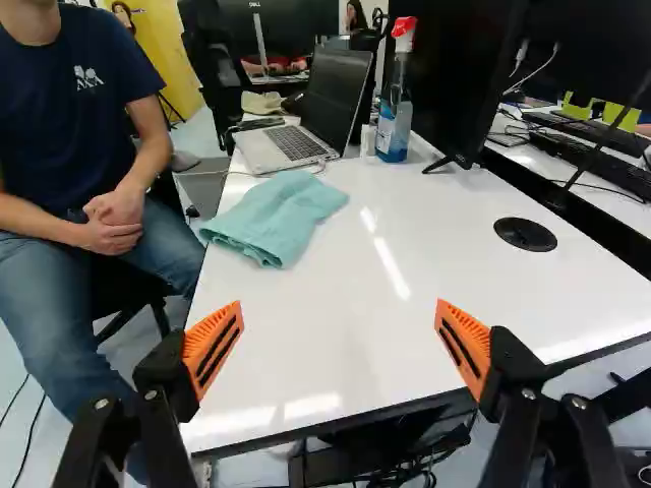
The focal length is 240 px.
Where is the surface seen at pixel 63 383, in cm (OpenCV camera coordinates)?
(-61.9, 29.6, 52.8)

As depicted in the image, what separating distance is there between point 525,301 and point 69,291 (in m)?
0.942

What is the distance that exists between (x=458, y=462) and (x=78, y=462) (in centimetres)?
103.9

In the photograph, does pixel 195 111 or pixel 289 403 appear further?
pixel 195 111

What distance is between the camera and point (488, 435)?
82.3 centimetres

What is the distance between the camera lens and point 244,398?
214 mm

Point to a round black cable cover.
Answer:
[524,234]

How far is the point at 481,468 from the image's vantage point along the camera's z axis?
76.1cm

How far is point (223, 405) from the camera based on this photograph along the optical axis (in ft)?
0.689

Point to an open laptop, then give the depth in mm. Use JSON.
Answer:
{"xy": [268, 149], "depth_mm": 645}

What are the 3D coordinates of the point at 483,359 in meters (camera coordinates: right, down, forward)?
(0.073, 0.053, 0.120)

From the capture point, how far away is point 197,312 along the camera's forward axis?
0.284 meters

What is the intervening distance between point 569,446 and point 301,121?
2.943ft

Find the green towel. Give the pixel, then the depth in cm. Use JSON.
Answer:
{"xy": [279, 220], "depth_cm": 40.0}

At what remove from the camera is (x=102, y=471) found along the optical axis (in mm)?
82

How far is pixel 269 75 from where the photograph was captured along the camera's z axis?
6.368ft

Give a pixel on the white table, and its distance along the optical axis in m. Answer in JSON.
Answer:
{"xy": [335, 355], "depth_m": 0.241}

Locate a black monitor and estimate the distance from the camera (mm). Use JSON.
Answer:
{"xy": [453, 86], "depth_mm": 470}

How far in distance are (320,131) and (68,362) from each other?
846mm

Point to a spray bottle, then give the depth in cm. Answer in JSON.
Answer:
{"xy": [393, 128], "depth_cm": 54.9}

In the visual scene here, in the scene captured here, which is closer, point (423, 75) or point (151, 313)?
point (423, 75)

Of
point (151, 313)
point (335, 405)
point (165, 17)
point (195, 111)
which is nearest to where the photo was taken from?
point (335, 405)

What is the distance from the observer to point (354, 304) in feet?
0.944
